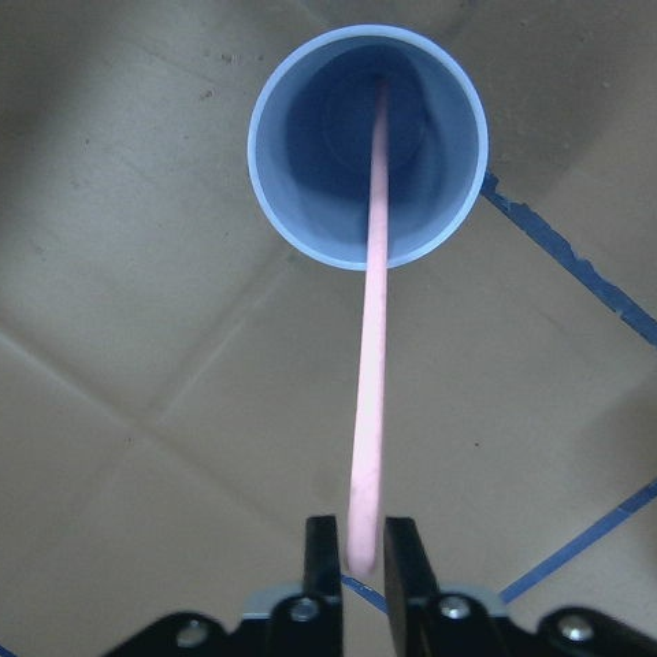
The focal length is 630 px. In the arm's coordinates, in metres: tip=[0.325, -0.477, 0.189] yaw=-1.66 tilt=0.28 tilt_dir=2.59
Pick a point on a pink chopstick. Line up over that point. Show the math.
Pink chopstick: pixel (371, 370)
Spot straight below the gripper: (379, 318)
Gap right in the image ≈ 0.002 m
Gap up in the image ≈ 0.037 m (measured parallel to the ground, though from here the point appears below the landing spot)
Image right, in the arm's axes = (cos(yaw), sin(yaw)) = (cos(-1.66), sin(-1.66)) = (-0.089, -0.996)
Image up, in the arm's axes = (-sin(yaw), cos(yaw)) = (0.996, -0.089)
Move = gap right × image right + gap up × image up = 0.002 × (-0.089, -0.996) + 0.037 × (0.996, -0.089) = (0.037, -0.005) m
Target = tip + move = (0.325, -0.477) + (0.037, -0.005) = (0.362, -0.482) m
Length of the move = √(0.037² + (-0.005)²) = 0.037 m
Already lined up (within 0.02 m)? 0.037 ≥ 0.02, so no
